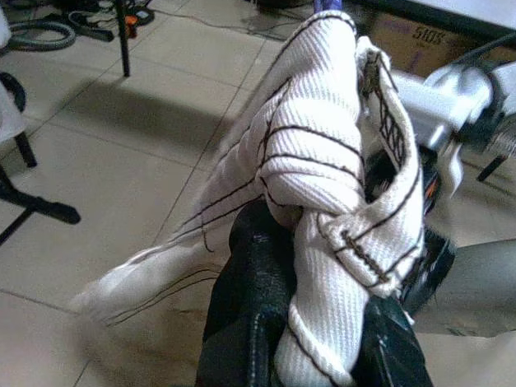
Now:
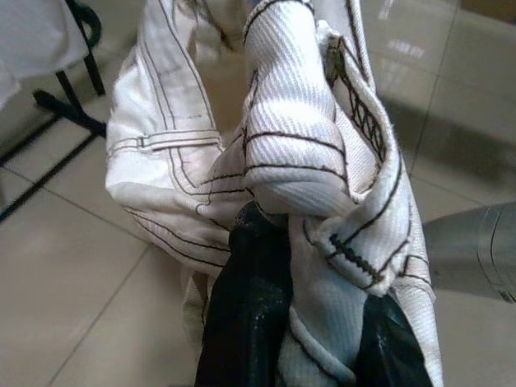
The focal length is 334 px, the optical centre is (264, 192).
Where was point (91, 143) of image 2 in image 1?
[26, 220]
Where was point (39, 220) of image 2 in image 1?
out of view
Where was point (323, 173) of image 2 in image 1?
moved
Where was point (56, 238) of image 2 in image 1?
out of view
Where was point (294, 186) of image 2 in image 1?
moved
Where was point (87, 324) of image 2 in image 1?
out of view
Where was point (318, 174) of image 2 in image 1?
moved
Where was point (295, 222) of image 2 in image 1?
on the gripper
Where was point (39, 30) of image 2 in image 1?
out of view
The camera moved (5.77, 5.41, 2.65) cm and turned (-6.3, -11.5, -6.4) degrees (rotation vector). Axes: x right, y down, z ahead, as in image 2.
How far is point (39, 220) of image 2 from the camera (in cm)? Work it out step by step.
Same point in image 1: out of view, so can't triangulate
Depth ≈ 84.1 cm
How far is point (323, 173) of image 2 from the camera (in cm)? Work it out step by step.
Same point in image 1: it moved, so can't triangulate
Depth ≈ 5.9 cm
